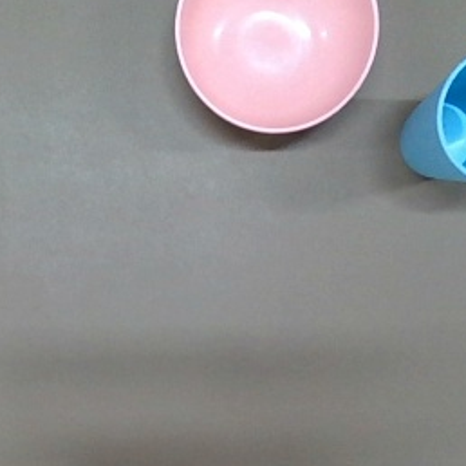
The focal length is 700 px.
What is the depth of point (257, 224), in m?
0.533
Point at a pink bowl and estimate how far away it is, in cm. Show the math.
Pixel: (279, 2)
Edge pixels: (176, 27), (378, 27)
Size in the image = 378 - 176 = 202 px
Physical size ≈ 13.5 cm
Distance from the camera = focal length * physical size / size in the image = 700 * 13.5 / 202 = 46.8 cm
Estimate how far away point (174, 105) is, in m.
0.522
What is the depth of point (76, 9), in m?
0.513
